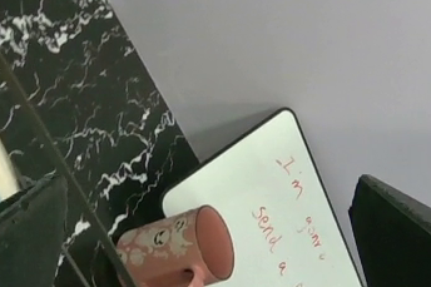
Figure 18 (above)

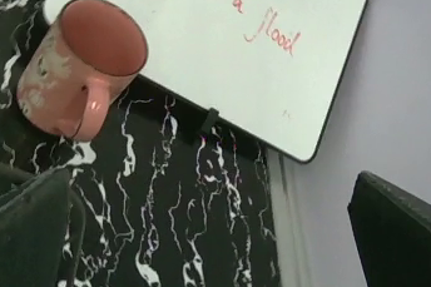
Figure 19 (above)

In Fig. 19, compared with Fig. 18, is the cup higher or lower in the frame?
Higher
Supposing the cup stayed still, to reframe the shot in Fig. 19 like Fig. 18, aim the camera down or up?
Up
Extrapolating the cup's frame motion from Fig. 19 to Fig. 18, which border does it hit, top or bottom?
Bottom
